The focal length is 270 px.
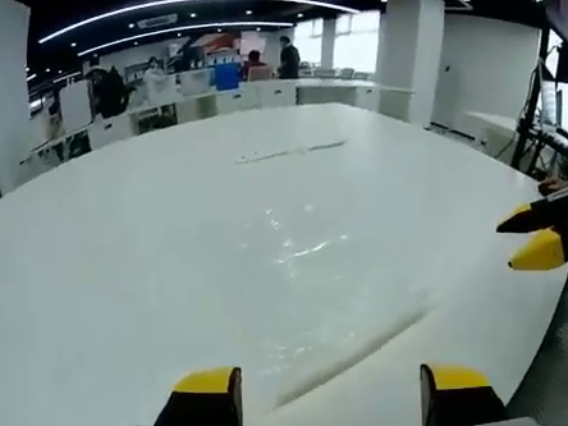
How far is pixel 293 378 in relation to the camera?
18.1 centimetres

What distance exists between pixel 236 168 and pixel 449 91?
4990 millimetres

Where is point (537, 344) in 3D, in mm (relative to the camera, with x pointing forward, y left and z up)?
(158, -258, -130)

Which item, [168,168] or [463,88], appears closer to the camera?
[168,168]

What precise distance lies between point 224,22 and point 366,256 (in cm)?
696.5

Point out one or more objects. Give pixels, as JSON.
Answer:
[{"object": "clear bag", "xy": [296, 256]}, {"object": "white desk", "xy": [78, 269]}]

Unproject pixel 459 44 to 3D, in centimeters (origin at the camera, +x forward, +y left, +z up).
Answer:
(334.0, -289.4, 316.0)

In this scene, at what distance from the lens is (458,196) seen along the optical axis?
1.431 feet

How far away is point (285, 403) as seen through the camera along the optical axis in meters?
0.16

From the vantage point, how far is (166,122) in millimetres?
3603

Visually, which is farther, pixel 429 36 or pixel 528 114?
pixel 429 36

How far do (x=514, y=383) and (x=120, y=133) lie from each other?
2.44 metres

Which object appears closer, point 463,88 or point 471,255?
point 471,255

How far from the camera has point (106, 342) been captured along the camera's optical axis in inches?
8.03

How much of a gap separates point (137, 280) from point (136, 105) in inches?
92.90

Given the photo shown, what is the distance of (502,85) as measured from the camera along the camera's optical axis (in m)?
2.95

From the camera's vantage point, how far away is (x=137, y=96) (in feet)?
6.68

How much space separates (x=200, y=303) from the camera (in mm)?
250
